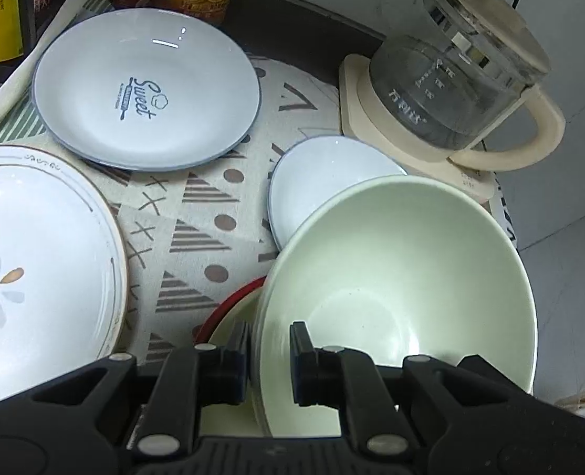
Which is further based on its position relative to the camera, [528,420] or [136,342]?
[136,342]

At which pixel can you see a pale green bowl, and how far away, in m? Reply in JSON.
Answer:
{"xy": [398, 276], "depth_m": 0.209}

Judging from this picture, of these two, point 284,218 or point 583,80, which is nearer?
point 284,218

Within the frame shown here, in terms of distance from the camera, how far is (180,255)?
28.9cm

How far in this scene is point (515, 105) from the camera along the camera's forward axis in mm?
340

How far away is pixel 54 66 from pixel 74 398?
0.32 metres

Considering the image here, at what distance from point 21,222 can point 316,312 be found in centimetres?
22.1

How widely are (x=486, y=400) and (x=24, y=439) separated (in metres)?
0.10

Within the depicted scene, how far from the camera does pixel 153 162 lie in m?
0.29

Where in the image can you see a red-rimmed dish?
(224, 313)

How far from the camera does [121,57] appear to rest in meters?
0.33

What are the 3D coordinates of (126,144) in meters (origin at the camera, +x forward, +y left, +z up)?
(0.305, 0.141, 0.080)

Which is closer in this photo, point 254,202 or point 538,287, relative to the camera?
point 254,202

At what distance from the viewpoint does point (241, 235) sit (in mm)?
318

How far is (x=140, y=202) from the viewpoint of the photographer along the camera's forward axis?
0.29 metres

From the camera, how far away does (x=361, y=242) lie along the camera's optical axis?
195mm

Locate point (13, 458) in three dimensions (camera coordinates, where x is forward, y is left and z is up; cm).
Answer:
(4.5, 4.6, -3.7)

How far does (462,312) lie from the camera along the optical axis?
20.3cm

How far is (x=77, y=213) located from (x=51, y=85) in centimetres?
12.7

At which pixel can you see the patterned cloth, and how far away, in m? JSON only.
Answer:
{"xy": [193, 223], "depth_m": 0.305}
